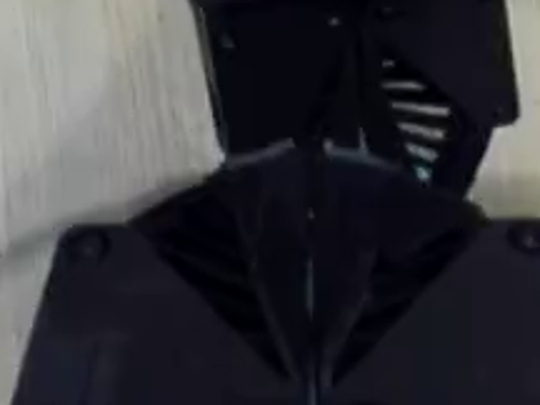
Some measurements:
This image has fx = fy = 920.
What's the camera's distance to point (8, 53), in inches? 14.4 in.
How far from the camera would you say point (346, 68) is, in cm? 25.3 cm.
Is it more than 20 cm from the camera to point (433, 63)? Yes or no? Yes.
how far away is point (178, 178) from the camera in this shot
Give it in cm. 37.0 cm.
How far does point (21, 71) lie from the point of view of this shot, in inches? 14.4 in.
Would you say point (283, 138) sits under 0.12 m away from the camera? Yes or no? No.
